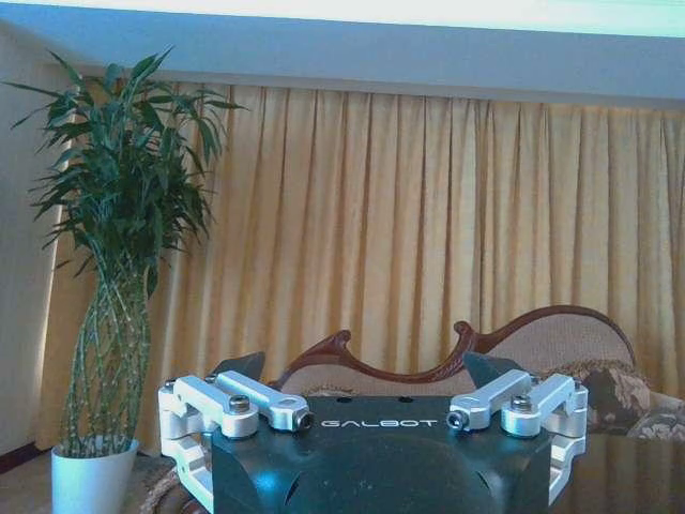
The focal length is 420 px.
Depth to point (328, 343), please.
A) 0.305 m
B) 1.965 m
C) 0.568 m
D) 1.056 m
B
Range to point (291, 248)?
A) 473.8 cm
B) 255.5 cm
B
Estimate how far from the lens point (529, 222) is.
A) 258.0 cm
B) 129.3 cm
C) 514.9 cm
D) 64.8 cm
A
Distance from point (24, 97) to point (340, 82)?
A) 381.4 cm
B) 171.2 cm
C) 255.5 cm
B
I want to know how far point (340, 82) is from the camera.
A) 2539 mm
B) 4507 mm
A
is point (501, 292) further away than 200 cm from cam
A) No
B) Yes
B
